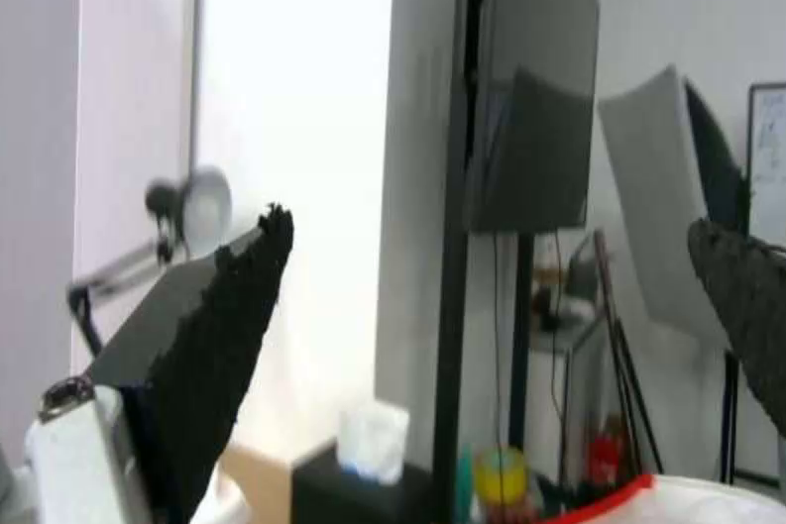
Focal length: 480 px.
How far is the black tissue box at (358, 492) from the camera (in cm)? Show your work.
Physical span ≈ 22.0 cm
Edges: (292, 491), (429, 494)
Span in the image = √((429 - 292)² + (494 - 491)²) = 137 px
Depth = focal length · physical span / span in the image = 480 · 22.0 / 137 = 77.1 cm
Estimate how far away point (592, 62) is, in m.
1.563
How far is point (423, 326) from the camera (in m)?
1.049
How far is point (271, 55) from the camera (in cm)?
102.2
